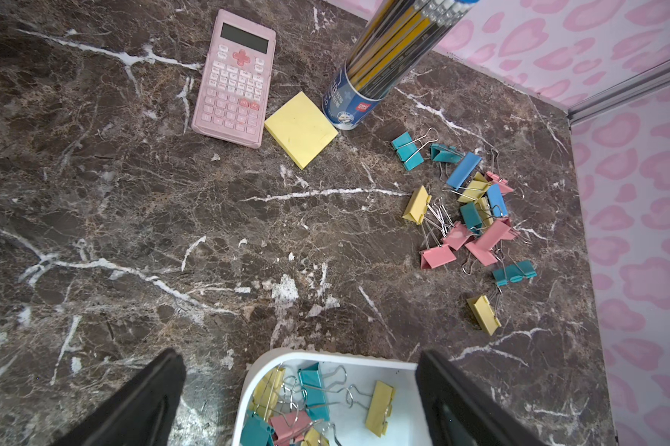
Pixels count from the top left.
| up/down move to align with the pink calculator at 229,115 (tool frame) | up: 0.055 m |
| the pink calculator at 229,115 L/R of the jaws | left |
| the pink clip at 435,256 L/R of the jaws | right |
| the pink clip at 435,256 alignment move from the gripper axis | right: 0.197 m and down: 0.124 m |
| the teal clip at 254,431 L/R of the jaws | left |
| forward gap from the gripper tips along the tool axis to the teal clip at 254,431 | 0.067 m |
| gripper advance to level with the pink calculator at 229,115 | 0.262 m |
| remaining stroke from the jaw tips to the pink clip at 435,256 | 0.244 m |
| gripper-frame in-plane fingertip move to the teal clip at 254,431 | left: 0.043 m and down: 0.188 m |
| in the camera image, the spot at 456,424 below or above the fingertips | below |
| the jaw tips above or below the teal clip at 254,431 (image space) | above |
